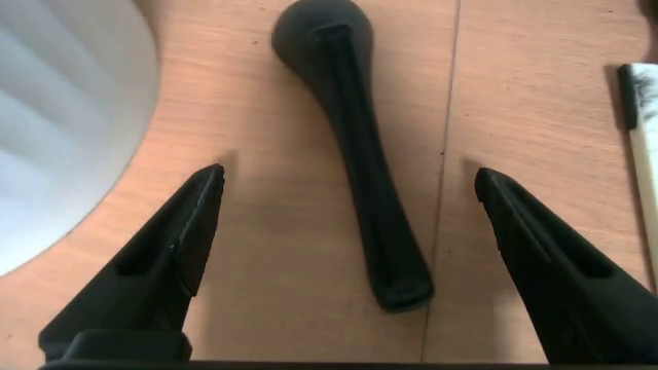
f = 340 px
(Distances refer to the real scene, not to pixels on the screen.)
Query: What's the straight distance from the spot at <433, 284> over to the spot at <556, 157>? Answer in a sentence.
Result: The direct distance between the spot at <433, 284> and the spot at <556, 157> works out to 8.0 centimetres.
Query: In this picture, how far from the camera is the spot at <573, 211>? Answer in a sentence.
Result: From where the picture was taken, the spot at <573, 211> is about 14.2 centimetres away.
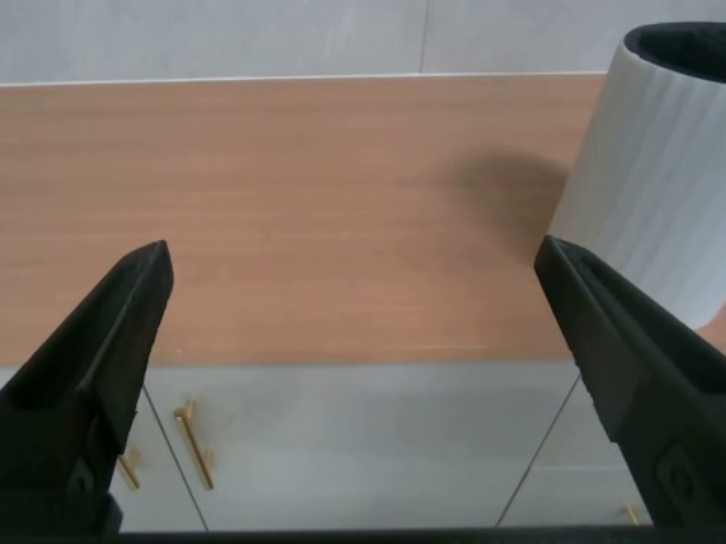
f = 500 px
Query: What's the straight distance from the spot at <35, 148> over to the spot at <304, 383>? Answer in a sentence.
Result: The direct distance between the spot at <35, 148> and the spot at <304, 383> works out to 50.7 centimetres.
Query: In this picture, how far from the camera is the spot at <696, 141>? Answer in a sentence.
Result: From where the picture was taken, the spot at <696, 141> is about 33.9 centimetres away.
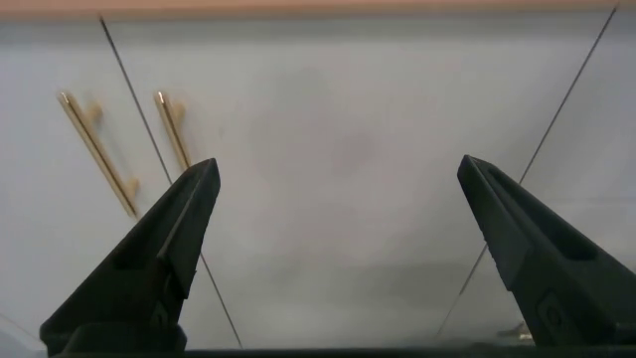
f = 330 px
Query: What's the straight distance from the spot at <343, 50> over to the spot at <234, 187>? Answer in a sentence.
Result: The direct distance between the spot at <343, 50> and the spot at <234, 187> works out to 19.2 centimetres.
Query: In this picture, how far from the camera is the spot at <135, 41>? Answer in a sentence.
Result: From where the picture was taken, the spot at <135, 41> is about 25.3 centimetres away.
